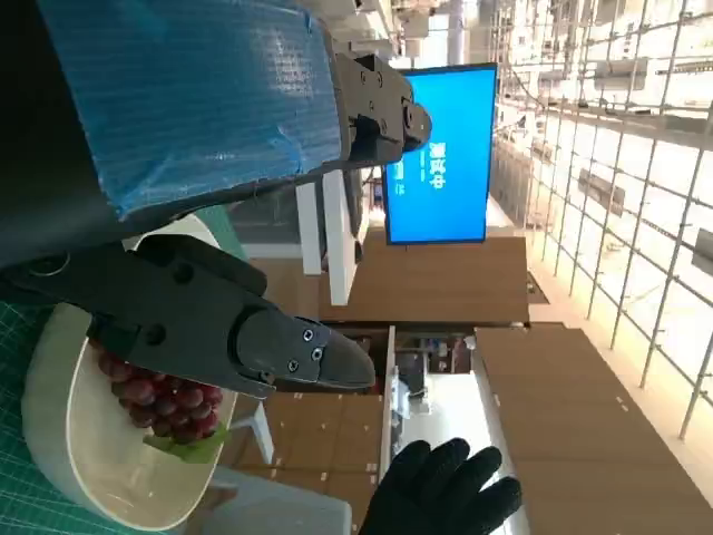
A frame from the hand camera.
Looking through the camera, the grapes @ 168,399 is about 334 mm away.
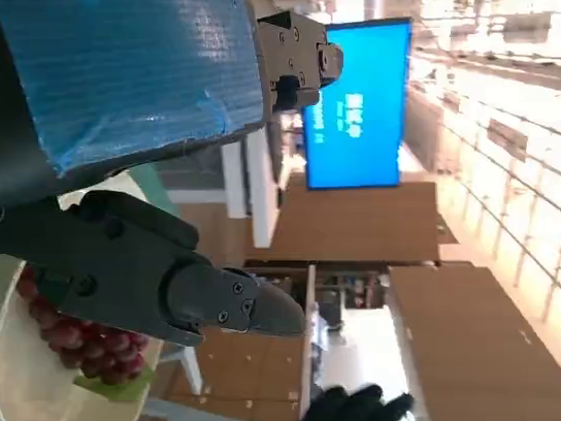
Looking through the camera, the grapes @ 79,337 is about 305 mm away.
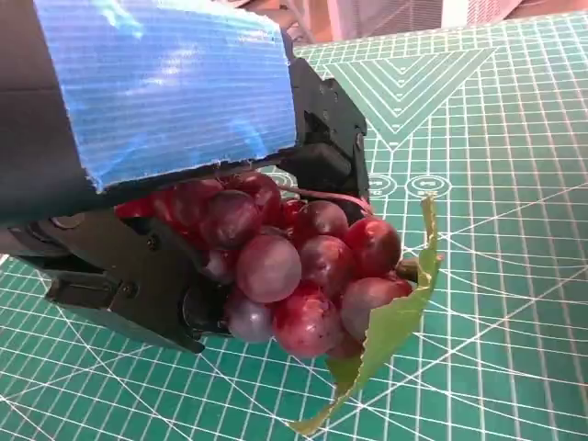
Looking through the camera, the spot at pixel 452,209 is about 171 mm away.
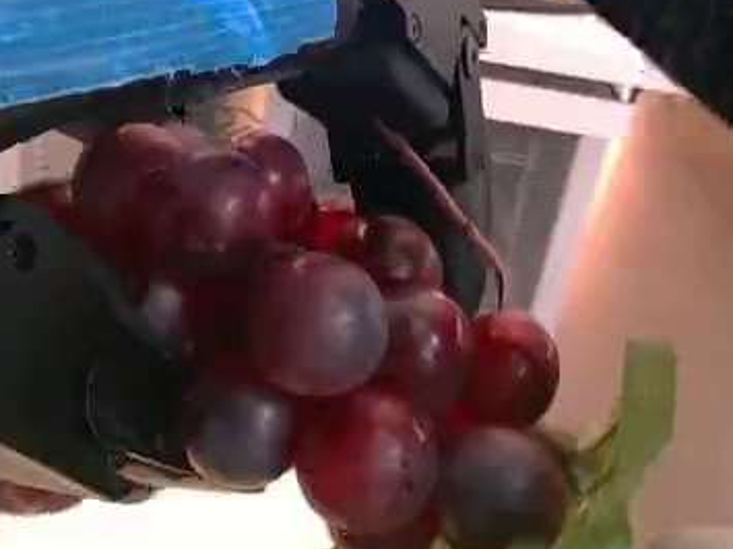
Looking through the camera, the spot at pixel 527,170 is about 1403 mm away.
